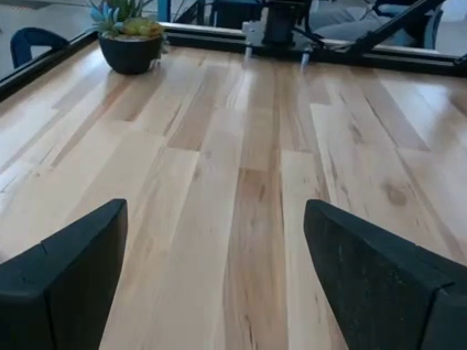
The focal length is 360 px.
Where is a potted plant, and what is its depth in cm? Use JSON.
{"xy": [131, 34], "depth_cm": 53.8}
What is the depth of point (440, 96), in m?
0.57
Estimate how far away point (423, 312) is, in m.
0.06
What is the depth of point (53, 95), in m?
0.50
